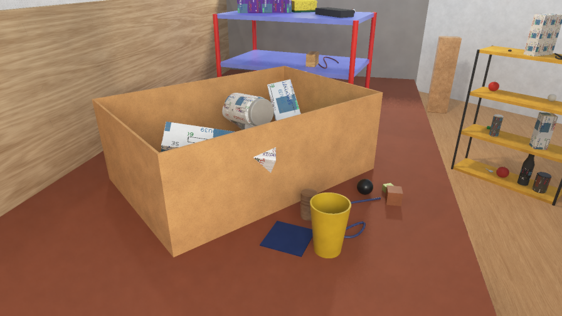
(1) What's the straight distance from the cube located at (394, 195) over to the cylinder located at (306, 203) in m? Just the number.
Solution: 0.22
(2) Please report the distance between the lens and the spot at pixel (79, 254). Answer in m. Just the number.
Solution: 0.74
(3) Give an estimate of the distance between the spot at pixel (299, 103) and the box located at (334, 12). Answer in m. Just the number.
Solution: 0.34
(4) I want to know how far the cylinder located at (306, 203) is from the camera. Answer in m. Just the number.
Solution: 0.83
(5) Which one is closer up, the block located at (312, 59) or the cube located at (394, 195)?
Solution: cube
